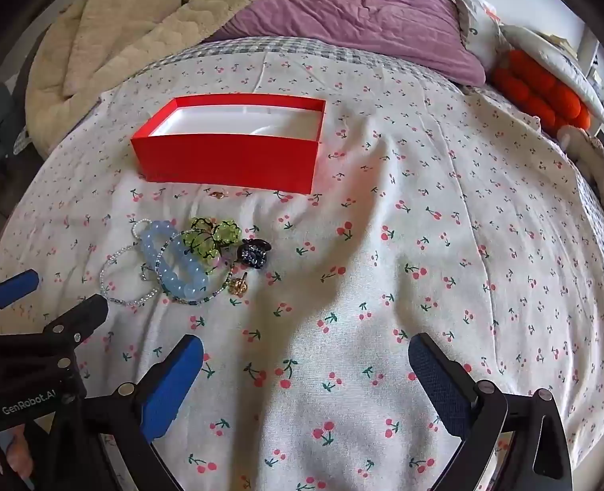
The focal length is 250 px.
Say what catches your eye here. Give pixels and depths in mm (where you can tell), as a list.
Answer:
- clear bead bangle (123, 280)
- blue bead bracelet (175, 260)
- dark hair clip (254, 252): 178 mm
- open red box (230, 161): 196 mm
- purple blanket (366, 29)

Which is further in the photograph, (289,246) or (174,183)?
(174,183)

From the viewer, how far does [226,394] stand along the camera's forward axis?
129 mm

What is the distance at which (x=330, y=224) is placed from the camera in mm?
196

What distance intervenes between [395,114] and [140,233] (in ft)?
1.121

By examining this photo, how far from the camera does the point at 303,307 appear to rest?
0.154 m

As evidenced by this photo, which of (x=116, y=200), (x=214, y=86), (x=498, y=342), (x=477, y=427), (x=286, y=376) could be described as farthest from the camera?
(x=214, y=86)

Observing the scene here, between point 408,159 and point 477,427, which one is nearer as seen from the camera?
point 477,427

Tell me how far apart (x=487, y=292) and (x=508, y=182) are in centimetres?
21.0

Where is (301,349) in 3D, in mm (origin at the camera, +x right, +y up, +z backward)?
(0, -61, -135)

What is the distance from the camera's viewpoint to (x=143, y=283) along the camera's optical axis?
16.5cm

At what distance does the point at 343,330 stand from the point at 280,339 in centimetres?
4.1

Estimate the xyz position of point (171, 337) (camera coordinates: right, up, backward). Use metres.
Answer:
(-0.091, -0.062, -0.144)

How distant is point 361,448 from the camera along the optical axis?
10.9cm

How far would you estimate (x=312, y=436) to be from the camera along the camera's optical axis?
11.1 centimetres

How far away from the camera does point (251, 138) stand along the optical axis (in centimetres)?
17.5

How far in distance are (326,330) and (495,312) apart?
157 mm

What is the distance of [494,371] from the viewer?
132 mm
